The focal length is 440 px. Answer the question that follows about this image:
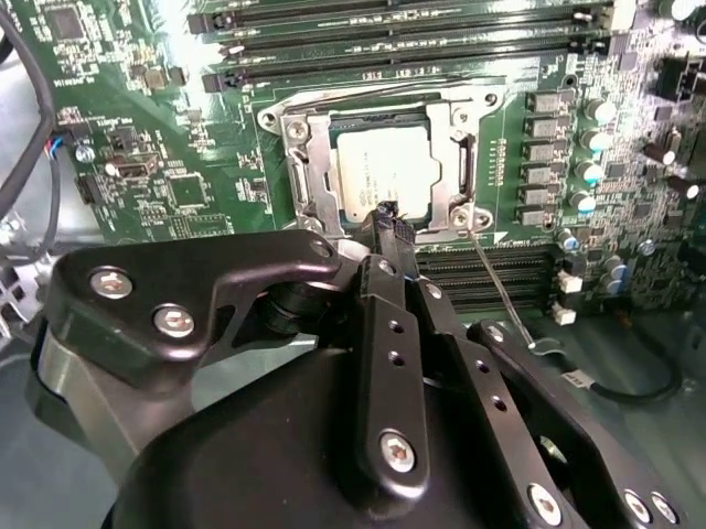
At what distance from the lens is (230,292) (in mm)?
89

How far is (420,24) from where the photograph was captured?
0.545 ft

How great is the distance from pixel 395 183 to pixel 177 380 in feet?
0.470

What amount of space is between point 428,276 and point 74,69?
184 millimetres

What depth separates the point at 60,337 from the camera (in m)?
0.068

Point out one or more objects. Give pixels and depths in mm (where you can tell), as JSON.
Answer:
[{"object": "thin silvery square-framed cpu cover", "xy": [312, 164], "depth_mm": 191}, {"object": "thin wire lever", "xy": [500, 285]}, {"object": "small square silvery-grey cpu", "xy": [384, 164], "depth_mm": 190}, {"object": "green circuit board", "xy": [156, 155], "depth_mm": 198}]

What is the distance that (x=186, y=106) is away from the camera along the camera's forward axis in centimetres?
18.7

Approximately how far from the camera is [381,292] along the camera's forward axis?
4.28 inches

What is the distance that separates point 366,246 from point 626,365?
152 millimetres

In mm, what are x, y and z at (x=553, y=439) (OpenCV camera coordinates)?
(45, 39, 96)

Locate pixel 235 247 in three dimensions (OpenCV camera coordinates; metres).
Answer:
(-0.026, -0.003, 0.096)

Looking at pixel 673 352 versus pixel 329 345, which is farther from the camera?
pixel 673 352

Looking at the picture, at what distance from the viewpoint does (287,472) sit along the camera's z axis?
0.200 feet

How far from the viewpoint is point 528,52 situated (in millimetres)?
170

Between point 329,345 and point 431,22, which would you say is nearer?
point 329,345

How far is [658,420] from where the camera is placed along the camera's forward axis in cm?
18.3

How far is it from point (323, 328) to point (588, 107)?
15.0cm

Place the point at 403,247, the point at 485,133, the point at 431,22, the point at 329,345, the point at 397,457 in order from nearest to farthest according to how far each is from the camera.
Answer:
the point at 397,457
the point at 329,345
the point at 403,247
the point at 431,22
the point at 485,133
